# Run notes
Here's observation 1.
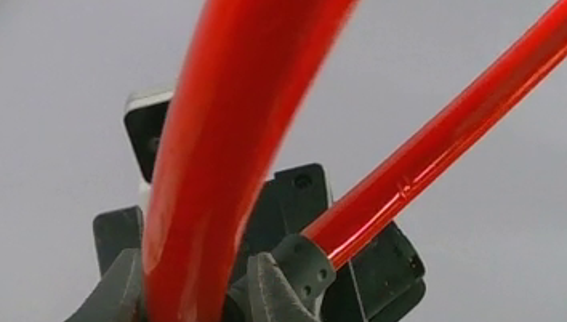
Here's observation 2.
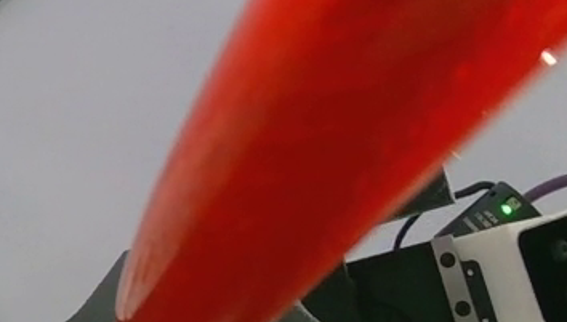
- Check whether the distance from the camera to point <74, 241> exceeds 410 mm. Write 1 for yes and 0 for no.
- 1
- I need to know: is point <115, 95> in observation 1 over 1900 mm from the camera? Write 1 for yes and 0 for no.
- 0
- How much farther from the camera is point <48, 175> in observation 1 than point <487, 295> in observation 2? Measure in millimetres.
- 620 mm.
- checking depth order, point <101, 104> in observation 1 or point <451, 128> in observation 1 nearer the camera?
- Point <451, 128> in observation 1.
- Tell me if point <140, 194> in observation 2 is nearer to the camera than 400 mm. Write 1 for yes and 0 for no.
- 0
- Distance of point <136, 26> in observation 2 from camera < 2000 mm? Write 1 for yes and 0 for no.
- 1
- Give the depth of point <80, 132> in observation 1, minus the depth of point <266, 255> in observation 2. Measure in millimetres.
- 836 mm.
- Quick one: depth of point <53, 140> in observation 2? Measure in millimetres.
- 925 mm.
